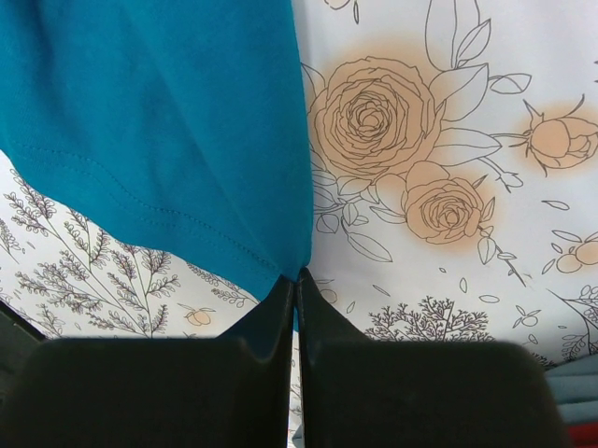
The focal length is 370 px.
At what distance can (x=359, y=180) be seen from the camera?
12.8 centimetres

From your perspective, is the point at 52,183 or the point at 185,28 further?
the point at 52,183

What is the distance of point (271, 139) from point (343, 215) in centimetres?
3.9

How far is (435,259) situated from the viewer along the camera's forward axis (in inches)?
5.50

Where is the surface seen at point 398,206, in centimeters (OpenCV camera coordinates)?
(3.5, -0.8, 13.1)

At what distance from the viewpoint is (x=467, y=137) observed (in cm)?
11.3

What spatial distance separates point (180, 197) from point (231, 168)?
0.03 meters

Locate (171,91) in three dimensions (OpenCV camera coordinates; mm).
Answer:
(-43, -46, 122)

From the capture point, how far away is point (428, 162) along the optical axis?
120 mm

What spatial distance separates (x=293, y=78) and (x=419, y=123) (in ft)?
0.14

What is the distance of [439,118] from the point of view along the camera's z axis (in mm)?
112

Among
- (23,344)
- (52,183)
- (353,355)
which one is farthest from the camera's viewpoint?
(23,344)

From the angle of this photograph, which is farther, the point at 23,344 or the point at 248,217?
the point at 23,344

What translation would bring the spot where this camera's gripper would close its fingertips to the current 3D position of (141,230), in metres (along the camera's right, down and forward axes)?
(-0.067, -0.018, 0.009)

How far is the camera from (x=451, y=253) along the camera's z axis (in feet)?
0.45

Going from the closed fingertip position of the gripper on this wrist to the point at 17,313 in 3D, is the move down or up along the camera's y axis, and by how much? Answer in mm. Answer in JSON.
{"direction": "down", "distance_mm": 32}

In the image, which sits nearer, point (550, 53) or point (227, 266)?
point (550, 53)

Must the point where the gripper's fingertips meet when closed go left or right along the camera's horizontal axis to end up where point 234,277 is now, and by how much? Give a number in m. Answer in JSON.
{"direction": "left", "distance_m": 0.027}

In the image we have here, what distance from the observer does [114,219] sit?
0.16 m

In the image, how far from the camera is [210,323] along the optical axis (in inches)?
7.37

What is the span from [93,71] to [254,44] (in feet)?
0.20

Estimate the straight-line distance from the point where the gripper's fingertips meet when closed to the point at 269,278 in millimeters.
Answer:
14

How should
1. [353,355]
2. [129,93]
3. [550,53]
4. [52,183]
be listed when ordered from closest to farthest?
[353,355], [550,53], [129,93], [52,183]

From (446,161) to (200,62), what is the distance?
83 millimetres

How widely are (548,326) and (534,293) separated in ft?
0.06

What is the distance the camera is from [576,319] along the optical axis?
5.58 inches

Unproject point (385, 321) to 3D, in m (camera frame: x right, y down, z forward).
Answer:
(0.038, 0.041, 0.162)
